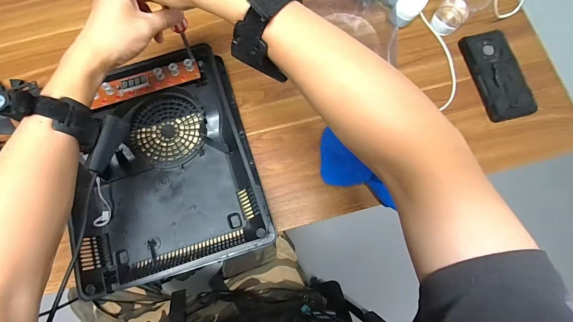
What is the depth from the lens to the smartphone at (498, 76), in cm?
51.6
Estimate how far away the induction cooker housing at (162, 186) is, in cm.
46.0
